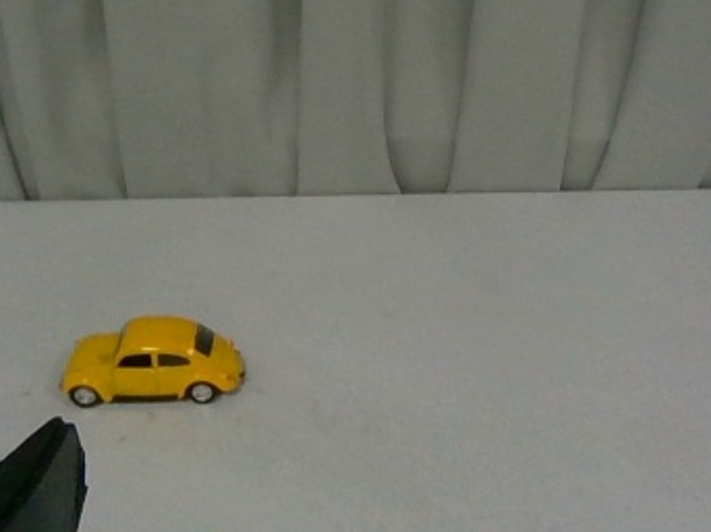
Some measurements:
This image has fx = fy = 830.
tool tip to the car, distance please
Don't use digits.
thirty-six centimetres

